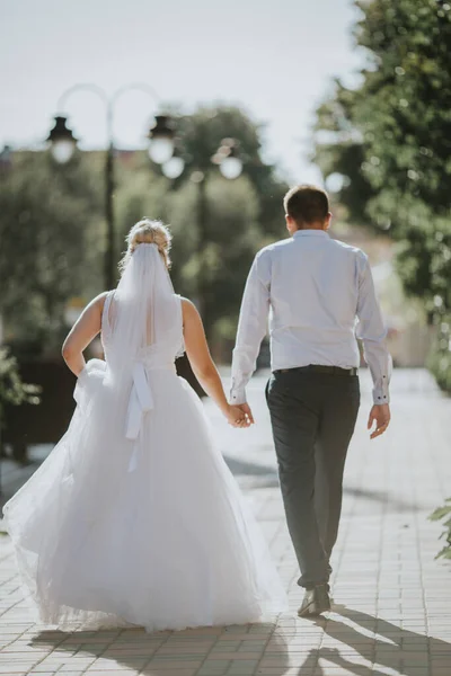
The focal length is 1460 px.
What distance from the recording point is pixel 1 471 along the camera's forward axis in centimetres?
1650

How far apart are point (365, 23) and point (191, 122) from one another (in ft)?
178

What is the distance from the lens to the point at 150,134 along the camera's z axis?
21.2m

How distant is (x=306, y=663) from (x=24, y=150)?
163 ft

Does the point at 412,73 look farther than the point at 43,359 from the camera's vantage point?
No

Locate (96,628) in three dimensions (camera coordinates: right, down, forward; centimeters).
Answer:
(-61, 136, 686)

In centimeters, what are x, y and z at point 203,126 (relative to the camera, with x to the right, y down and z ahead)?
(-114, -1096, 7588)

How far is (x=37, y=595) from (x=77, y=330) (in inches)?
51.4

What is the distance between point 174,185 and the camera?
7169 centimetres

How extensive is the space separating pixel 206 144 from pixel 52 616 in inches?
2731

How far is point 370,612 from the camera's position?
23.6 ft

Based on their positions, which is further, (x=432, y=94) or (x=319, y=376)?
(x=432, y=94)

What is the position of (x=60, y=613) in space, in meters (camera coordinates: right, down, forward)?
(-0.77, 1.29, 6.84)

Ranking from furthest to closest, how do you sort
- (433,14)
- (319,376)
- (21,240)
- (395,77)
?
1. (21,240)
2. (395,77)
3. (433,14)
4. (319,376)

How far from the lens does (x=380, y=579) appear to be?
827cm

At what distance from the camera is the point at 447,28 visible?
39.7ft

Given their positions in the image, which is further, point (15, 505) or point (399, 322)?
point (399, 322)

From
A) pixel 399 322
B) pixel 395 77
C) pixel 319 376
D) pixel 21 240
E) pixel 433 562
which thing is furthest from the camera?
pixel 399 322

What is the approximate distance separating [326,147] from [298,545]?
31.3m

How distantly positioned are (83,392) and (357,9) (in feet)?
59.2

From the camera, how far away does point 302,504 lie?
702 cm

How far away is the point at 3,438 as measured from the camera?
17453 mm

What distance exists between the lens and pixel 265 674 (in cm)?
580
